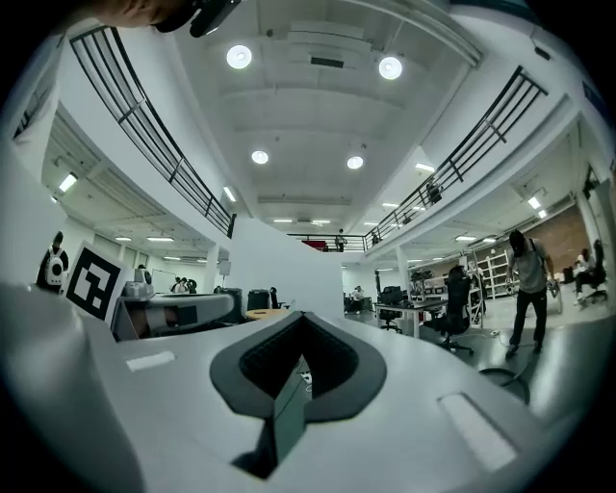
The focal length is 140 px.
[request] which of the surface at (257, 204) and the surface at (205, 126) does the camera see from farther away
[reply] the surface at (257, 204)
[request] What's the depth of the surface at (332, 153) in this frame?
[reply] 4.9 meters
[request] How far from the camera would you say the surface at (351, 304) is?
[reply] 6.0 meters
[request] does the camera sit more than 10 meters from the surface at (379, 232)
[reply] no
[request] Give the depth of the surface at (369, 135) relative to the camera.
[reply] 4.0 meters
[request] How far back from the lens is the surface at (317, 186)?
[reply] 6.5 meters
